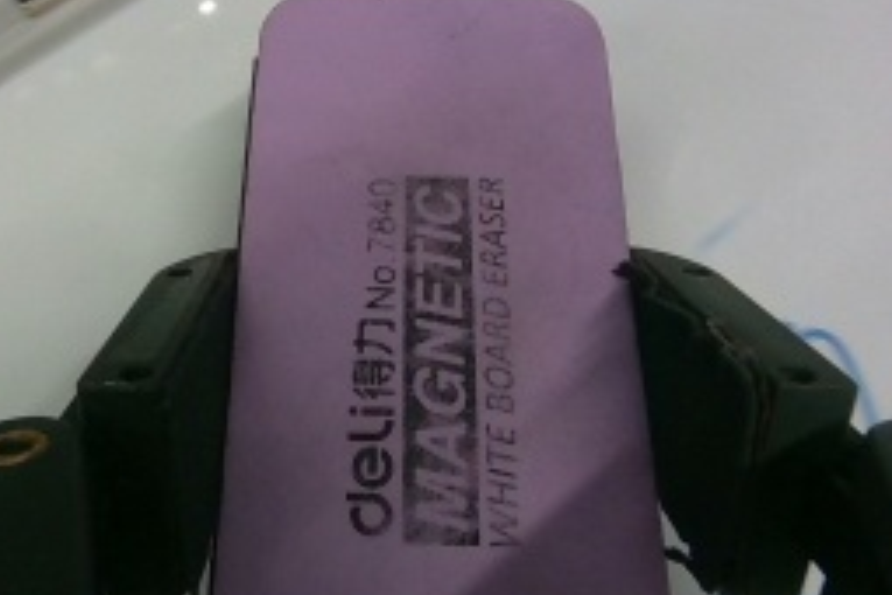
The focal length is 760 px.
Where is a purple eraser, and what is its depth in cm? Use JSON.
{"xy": [442, 565], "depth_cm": 7.7}
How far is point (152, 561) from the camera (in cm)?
7.2
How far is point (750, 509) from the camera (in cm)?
6.8
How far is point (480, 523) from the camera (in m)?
0.078
